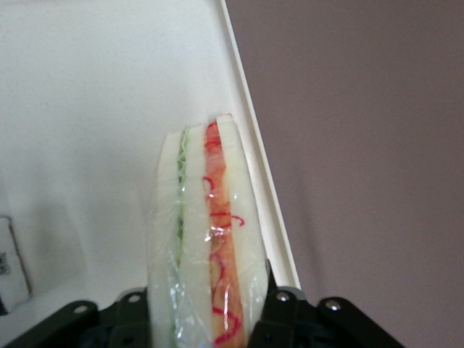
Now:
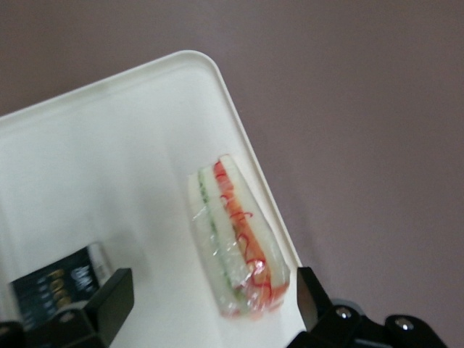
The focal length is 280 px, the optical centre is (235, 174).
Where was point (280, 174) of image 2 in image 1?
[285, 156]
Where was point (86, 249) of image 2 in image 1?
out of view
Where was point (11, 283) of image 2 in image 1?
out of view
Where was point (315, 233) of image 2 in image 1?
[319, 239]
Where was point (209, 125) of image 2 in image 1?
[199, 74]
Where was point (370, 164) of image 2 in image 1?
[395, 161]
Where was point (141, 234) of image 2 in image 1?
[77, 212]
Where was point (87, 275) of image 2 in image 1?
out of view
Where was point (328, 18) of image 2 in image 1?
out of view
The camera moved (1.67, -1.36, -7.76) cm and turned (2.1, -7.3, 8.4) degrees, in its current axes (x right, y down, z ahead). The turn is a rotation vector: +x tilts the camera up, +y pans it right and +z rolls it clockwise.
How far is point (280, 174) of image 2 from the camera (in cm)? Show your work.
Match in image 1: (285, 156)
Lens distortion: small
Without the rotation = (285, 156) rotated by (-2.1, 7.3, -8.4) degrees = (320, 156)
Shift in x = 320 - 280 = 40 px
Pixels from centre = 320 - 235 = 85 px
Depth = (focal length · move right - pixels from centre · move ahead) / shift = (280 · 1.67 - 85 · (-7.76)) / 40 = (467.6 - (-659.6)) / 40 = 1127.2 / 40 = 28.2 cm
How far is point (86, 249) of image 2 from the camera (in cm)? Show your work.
Match in image 1: out of view, so can't triangulate
Estimated depth ≈ 24.4 cm
